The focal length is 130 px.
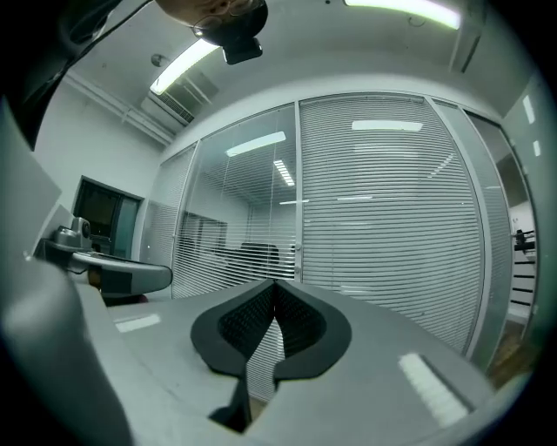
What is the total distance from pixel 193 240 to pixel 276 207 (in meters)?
0.742

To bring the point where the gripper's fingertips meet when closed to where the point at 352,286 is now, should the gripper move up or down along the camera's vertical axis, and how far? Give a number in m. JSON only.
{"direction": "down", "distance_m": 0.255}

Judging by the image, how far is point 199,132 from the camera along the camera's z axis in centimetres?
139.8

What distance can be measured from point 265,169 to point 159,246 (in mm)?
1382

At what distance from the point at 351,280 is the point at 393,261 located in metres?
0.224

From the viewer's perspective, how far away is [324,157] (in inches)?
28.28

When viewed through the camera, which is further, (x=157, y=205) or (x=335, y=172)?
(x=157, y=205)

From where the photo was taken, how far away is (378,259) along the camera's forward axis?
0.510 meters

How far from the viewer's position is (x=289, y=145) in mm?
824

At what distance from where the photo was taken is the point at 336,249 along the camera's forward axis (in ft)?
1.948

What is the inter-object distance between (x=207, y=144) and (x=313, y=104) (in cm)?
114.2

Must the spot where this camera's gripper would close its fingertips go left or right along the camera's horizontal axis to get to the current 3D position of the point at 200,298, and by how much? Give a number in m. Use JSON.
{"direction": "left", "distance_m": 0.041}

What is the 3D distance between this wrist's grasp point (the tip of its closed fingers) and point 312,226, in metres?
0.582

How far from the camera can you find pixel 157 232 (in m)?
1.194

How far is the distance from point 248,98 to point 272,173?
1259 millimetres

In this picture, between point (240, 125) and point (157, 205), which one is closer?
point (240, 125)

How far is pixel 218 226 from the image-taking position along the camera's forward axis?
881mm

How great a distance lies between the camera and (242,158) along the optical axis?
3.131ft

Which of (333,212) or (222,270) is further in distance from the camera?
(222,270)

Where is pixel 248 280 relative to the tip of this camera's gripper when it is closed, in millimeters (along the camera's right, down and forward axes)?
(-171, 298, 600)

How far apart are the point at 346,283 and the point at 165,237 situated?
158.7 cm

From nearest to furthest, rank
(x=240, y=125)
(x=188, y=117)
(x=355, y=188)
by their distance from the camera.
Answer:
(x=355, y=188)
(x=240, y=125)
(x=188, y=117)

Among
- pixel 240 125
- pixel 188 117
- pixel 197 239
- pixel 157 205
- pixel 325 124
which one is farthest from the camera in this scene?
pixel 188 117

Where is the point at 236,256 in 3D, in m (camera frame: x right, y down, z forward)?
(-0.267, 0.226, 0.776)

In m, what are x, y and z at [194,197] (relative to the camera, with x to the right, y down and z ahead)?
(-0.770, -0.207, 1.064)

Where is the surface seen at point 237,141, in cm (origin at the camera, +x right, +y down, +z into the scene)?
(-37.4, -69.7, 103.6)

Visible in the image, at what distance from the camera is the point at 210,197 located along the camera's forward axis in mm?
982
